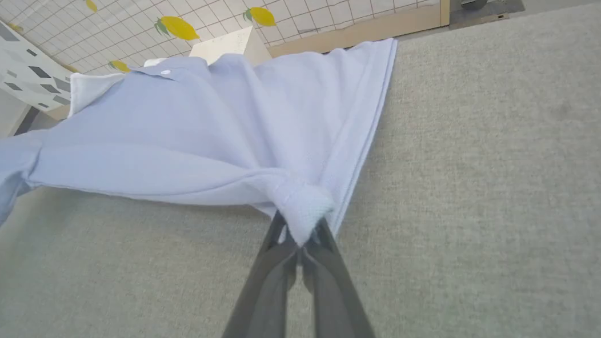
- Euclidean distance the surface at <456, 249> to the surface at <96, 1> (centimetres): 104.7
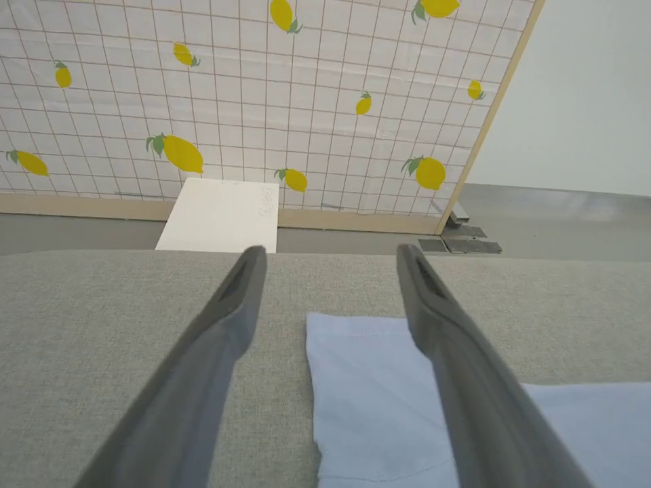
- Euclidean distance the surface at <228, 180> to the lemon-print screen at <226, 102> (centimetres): 19.1
